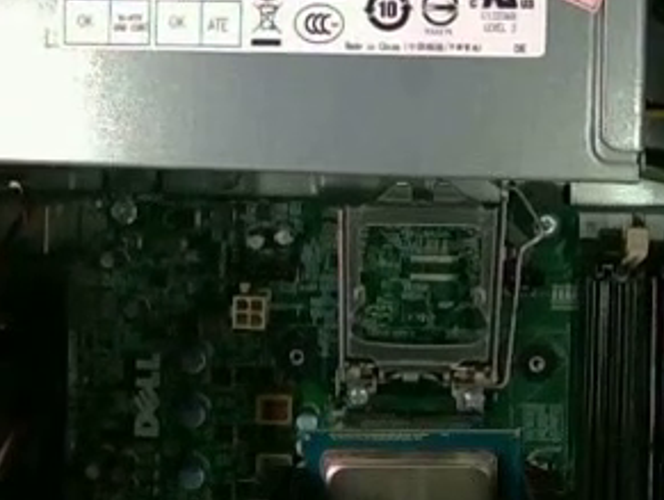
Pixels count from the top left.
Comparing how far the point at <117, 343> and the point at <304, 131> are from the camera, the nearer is the point at <304, 131>.
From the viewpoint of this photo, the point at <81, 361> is 11.5 inches away.
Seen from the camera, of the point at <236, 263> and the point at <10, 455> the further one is the point at <236, 263>.
